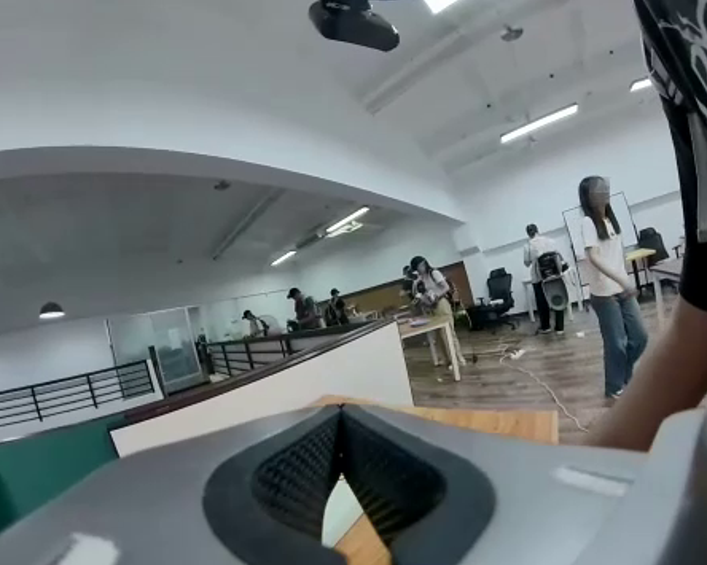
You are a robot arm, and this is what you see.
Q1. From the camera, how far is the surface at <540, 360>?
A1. Maybe 248.4 cm.

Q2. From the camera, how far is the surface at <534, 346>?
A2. Maybe 294.1 cm.

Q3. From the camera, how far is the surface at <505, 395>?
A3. Maybe 206.0 cm.

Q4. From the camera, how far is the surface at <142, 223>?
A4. Maybe 345.8 cm.

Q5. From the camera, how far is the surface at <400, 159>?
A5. Maybe 309.8 cm.

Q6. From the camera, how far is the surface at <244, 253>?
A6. Maybe 628.8 cm.

